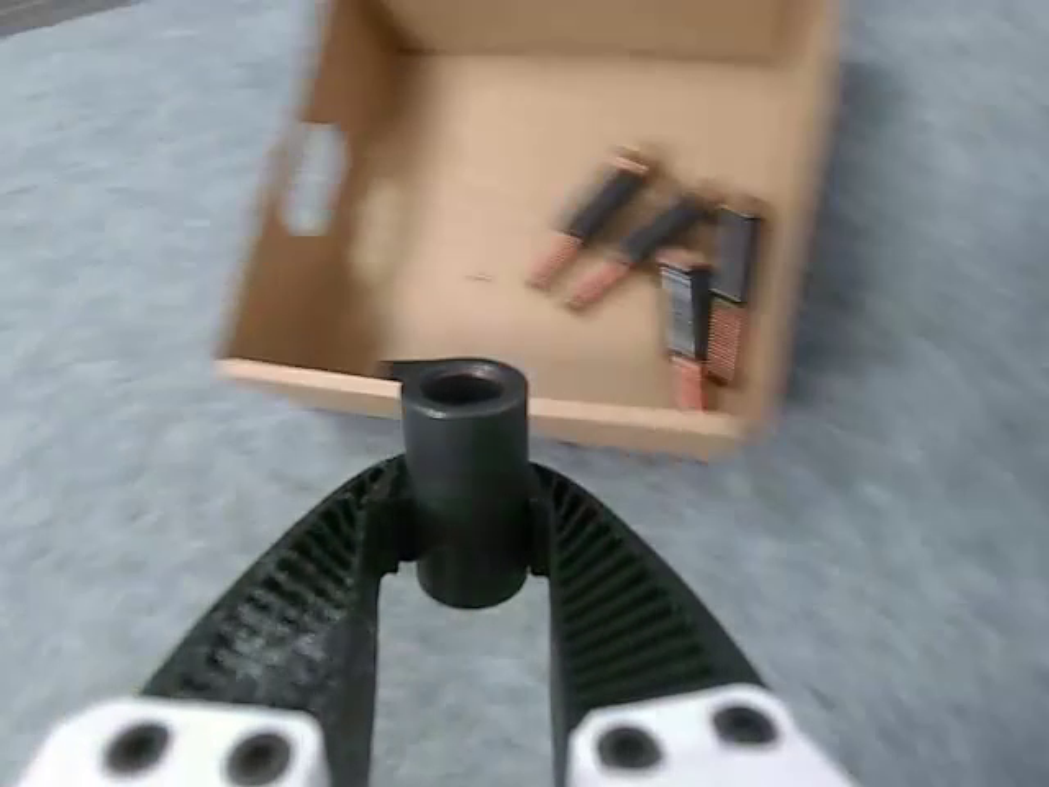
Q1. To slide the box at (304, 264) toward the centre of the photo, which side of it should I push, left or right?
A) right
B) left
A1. B) left

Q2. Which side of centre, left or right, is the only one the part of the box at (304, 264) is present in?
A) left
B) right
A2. A) left

